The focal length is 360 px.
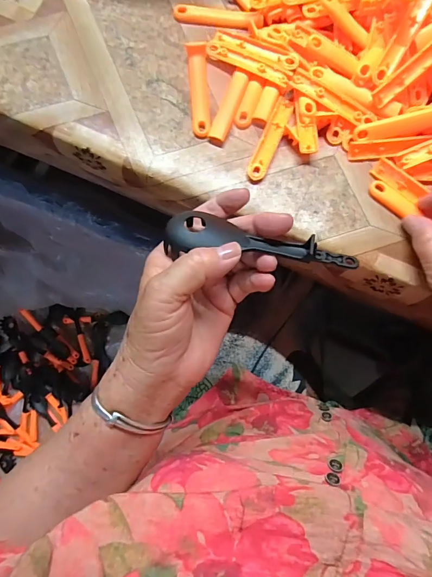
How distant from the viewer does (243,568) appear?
19.7 cm

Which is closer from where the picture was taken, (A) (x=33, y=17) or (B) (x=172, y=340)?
(B) (x=172, y=340)

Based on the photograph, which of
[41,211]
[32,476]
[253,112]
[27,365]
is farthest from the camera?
[27,365]

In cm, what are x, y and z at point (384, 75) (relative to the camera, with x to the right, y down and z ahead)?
(12.9, -16.3, 27.6)

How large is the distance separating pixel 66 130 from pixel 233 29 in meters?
0.168

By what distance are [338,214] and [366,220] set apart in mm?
22

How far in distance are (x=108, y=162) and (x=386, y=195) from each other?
0.226 m

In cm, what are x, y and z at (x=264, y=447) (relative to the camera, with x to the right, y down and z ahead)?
(4.0, 13.2, 29.9)

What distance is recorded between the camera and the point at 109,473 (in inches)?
10.03

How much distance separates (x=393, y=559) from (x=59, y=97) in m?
0.391

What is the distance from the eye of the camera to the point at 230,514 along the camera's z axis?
0.207m

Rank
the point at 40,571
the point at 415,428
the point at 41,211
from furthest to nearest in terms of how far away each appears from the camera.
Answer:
the point at 41,211
the point at 415,428
the point at 40,571

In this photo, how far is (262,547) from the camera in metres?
0.204

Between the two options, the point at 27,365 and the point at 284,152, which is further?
the point at 27,365

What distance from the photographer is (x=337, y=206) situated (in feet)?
0.942

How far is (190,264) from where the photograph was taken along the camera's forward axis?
0.213 metres

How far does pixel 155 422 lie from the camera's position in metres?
0.256

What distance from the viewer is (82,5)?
310mm

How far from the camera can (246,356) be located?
1.353 feet

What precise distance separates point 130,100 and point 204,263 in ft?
0.579

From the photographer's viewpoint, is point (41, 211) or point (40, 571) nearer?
point (40, 571)

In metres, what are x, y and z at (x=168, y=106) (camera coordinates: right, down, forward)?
(-0.039, -0.151, 0.299)

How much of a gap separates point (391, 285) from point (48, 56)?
34.0 cm
